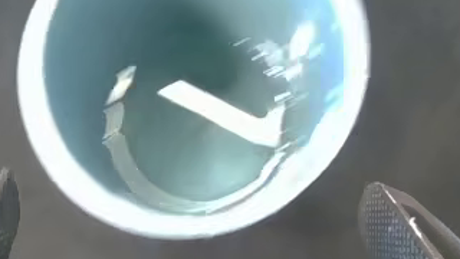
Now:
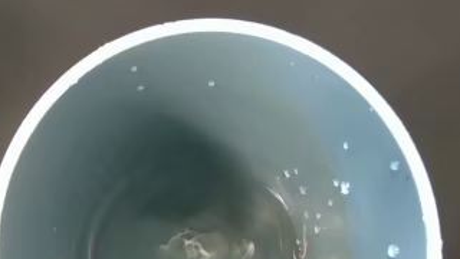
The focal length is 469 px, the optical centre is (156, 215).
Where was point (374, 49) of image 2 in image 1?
out of view
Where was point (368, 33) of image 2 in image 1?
out of view
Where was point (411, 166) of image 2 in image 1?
moved
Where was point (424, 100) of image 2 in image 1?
out of view
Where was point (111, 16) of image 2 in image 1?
out of view
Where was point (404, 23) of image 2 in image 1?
out of view
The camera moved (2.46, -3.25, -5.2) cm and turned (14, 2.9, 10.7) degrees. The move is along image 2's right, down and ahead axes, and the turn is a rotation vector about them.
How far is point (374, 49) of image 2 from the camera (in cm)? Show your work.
In image 1: out of view, so can't triangulate
Depth: about 27.8 cm
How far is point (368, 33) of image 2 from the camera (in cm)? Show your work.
In image 1: out of view, so can't triangulate
Depth: about 28.0 cm
